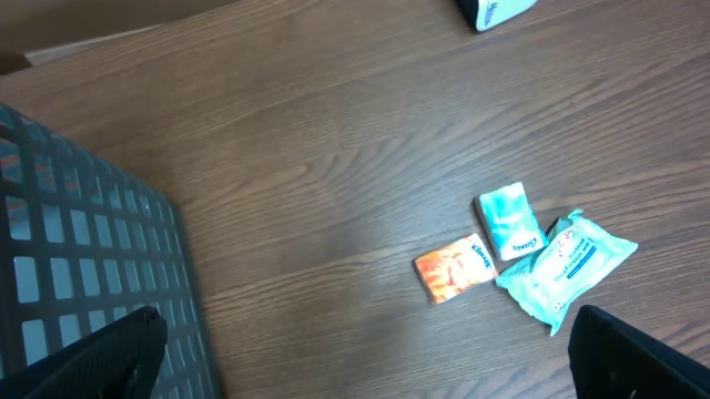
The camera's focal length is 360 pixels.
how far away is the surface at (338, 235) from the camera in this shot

Approximately 424mm.

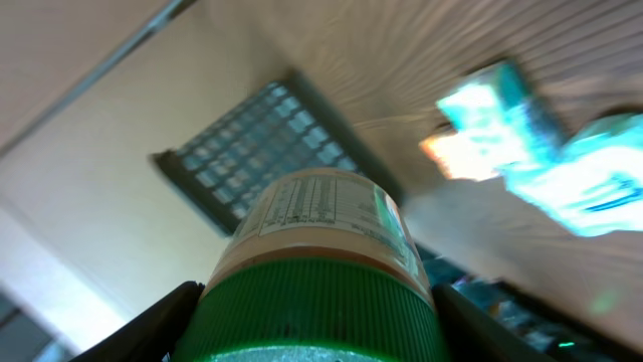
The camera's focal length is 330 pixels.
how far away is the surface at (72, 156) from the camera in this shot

Approximately 820mm.

